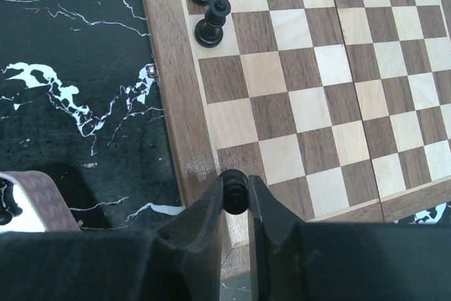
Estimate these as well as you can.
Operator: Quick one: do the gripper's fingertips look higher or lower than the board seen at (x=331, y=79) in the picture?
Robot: Lower.
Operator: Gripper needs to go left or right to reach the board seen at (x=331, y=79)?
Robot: Right.
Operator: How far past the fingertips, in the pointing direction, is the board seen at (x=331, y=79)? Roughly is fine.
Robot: 0.10 m.
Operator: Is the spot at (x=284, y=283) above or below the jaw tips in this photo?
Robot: Below.
